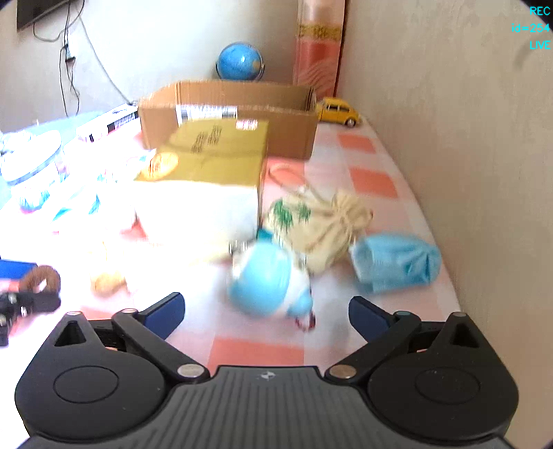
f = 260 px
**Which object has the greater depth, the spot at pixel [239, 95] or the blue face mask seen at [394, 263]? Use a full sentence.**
Out of the spot at pixel [239, 95] and the blue face mask seen at [394, 263], the one further from the camera is the spot at pixel [239, 95].

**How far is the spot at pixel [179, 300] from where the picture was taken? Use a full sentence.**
As far as I can tell, the spot at pixel [179, 300] is 12.5 centimeters from the camera.

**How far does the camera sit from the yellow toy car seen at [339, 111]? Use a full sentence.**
The distance from the camera to the yellow toy car seen at [339, 111] comes out to 40.8 centimeters.

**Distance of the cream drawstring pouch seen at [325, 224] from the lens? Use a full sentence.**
Seen from the camera, the cream drawstring pouch seen at [325, 224] lies at a depth of 19.4 centimeters.

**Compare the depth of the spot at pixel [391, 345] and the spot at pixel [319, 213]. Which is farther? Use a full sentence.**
Checking the spot at pixel [391, 345] against the spot at pixel [319, 213], the farther from the camera turns out to be the spot at pixel [319, 213].

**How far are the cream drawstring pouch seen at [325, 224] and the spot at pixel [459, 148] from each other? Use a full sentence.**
A string stretched from the cream drawstring pouch seen at [325, 224] to the spot at pixel [459, 148] would measure 16.5 centimeters.

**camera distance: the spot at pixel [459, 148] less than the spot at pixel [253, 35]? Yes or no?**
yes

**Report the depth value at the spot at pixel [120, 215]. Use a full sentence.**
The distance from the camera to the spot at pixel [120, 215] is 19.5 centimeters.

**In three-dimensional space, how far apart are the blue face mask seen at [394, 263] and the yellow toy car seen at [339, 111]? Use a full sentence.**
Between the blue face mask seen at [394, 263] and the yellow toy car seen at [339, 111], the distance is 35.1 centimeters.

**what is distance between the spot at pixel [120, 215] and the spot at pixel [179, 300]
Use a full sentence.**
Between the spot at pixel [120, 215] and the spot at pixel [179, 300], the distance is 11.9 centimeters.

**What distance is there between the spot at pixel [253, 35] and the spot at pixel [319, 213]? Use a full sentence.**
The distance from the spot at pixel [253, 35] to the spot at pixel [319, 213] is 121.1 centimeters.

